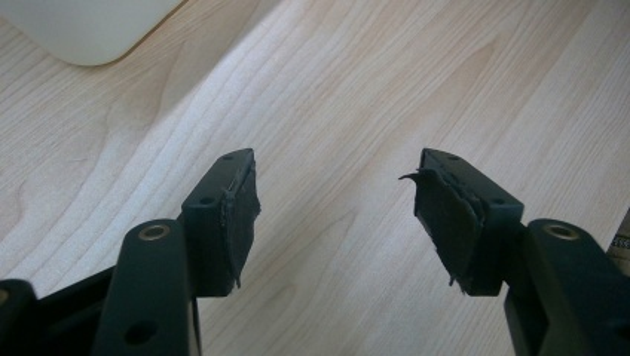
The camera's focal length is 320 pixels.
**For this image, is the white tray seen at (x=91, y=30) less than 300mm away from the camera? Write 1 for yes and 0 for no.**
1

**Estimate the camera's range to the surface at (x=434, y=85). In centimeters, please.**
19.2

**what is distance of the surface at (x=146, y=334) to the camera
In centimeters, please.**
5.2

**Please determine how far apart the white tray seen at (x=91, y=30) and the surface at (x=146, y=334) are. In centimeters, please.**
16.1

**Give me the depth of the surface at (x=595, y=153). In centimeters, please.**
19.4

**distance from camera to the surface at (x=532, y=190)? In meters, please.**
0.184

